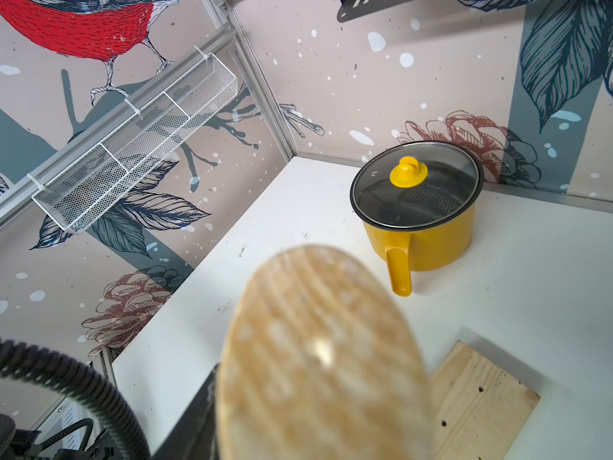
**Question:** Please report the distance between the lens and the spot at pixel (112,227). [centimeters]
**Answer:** 56.6

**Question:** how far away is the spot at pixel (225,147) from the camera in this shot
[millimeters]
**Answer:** 703

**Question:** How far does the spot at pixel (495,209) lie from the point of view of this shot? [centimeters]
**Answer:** 45.7

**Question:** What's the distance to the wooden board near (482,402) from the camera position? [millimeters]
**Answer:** 292

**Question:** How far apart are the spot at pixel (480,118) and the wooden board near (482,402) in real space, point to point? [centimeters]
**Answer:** 39.2

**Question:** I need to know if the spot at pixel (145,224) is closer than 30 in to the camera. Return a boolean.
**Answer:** True

